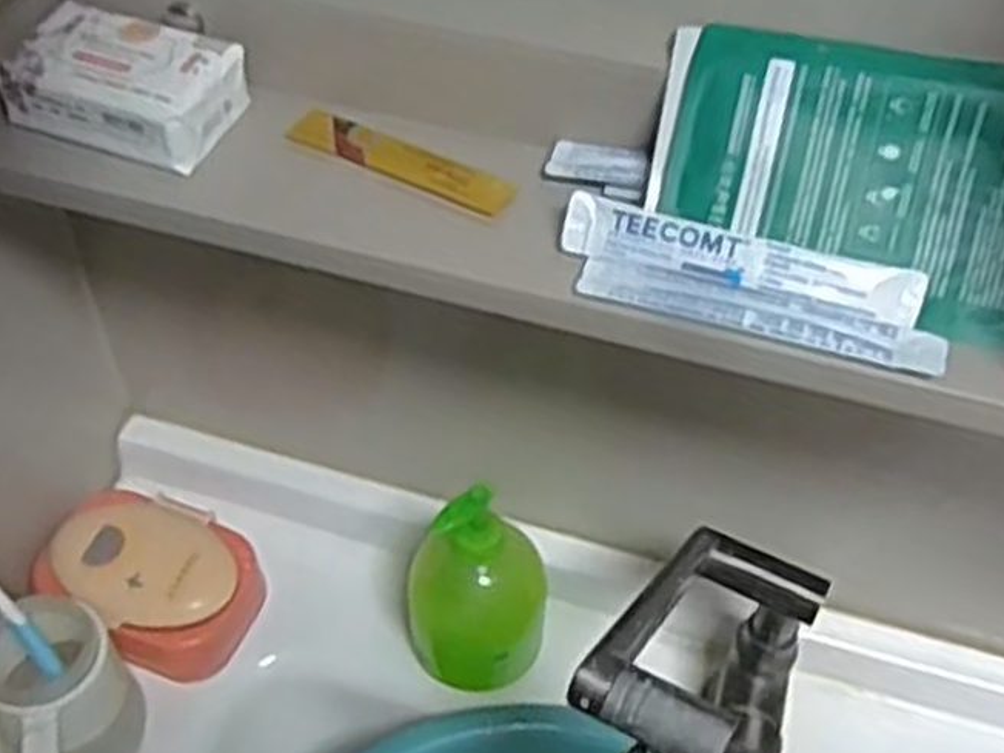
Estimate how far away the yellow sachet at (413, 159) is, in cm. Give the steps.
Edge pixels: (297, 121), (509, 205)
Real size ≈ 10.1 cm
Apparent size = √((509 - 297)² + (205 - 121)²) = 228 px
Focal length ≈ 1190 px
Distance from the camera = focal length · real size / apparent size = 1190 · 10.1 / 228 = 52.7 cm
